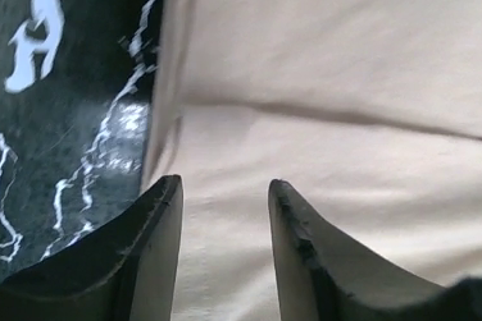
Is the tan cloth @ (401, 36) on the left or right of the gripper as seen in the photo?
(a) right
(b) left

(a) right

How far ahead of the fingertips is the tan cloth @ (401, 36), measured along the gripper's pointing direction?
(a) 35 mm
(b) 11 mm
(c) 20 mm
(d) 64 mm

(d) 64 mm

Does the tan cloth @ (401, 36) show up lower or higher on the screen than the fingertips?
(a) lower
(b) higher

(b) higher

